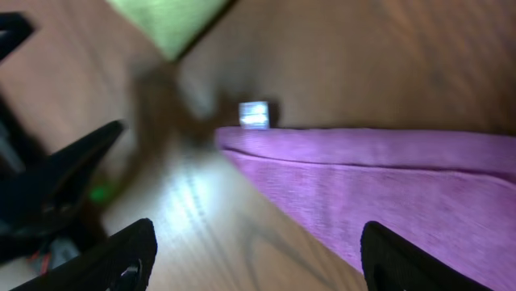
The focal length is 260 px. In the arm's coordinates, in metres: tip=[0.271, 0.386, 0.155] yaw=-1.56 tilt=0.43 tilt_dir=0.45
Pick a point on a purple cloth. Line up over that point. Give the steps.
Purple cloth: at (423, 181)
Going straight down, the gripper lands at: (288, 174)
Error right in the image ≈ 0.119 m
Error up in the image ≈ -0.003 m
Image right, in the arm's axes = (cos(yaw), sin(yaw)) = (cos(-1.56), sin(-1.56)) = (0.011, -1.000)
Image up, in the arm's axes = (-sin(yaw), cos(yaw)) = (1.000, 0.011)
Move = error right × image right + error up × image up = 0.119 × (0.011, -1.000) + (-0.003) × (1.000, 0.011) = (-0.002, -0.119) m
Goal = tip + move = (0.271, 0.386) + (-0.002, -0.119) = (0.269, 0.267) m
Distance to move = √((-0.002)² + (-0.119)²) = 0.119 m
Lined up before moving (within 0.02 m)? 0.119 ≥ 0.02, so no
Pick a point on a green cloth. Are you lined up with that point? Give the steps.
Green cloth: at (171, 20)
Going straight down, the gripper lands at: (288, 174)
Error right in the image ≈ -0.102 m
Error up in the image ≈ 0.138 m
Image right, in the arm's axes = (cos(yaw), sin(yaw)) = (cos(-1.56), sin(-1.56)) = (0.011, -1.000)
Image up, in the arm's axes = (-sin(yaw), cos(yaw)) = (1.000, 0.011)
Move = error right × image right + error up × image up = -0.102 × (0.011, -1.000) + 0.138 × (1.000, 0.011) = (0.137, 0.104) m
Goal = tip + move = (0.271, 0.386) + (0.137, 0.104) = (0.408, 0.490) m
Distance to move = √(0.137² + 0.104²) = 0.172 m
Lined up (within 0.02 m)? 0.172 ≥ 0.02, so no
